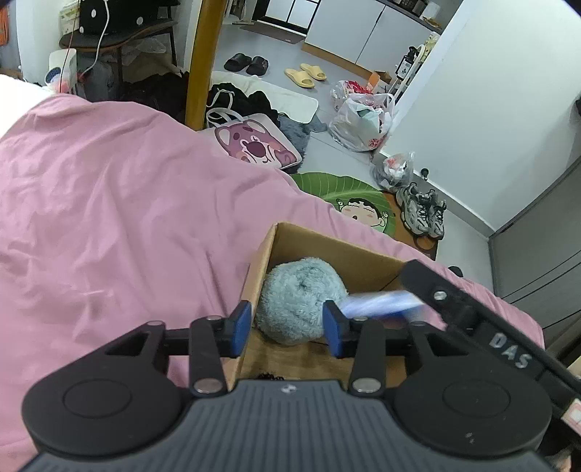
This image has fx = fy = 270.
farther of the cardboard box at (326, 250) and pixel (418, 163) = pixel (418, 163)
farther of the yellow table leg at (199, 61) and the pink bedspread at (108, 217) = yellow table leg
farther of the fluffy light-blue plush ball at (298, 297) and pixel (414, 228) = pixel (414, 228)
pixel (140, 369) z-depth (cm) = 6.1
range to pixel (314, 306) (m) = 0.242
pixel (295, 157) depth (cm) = 103.8
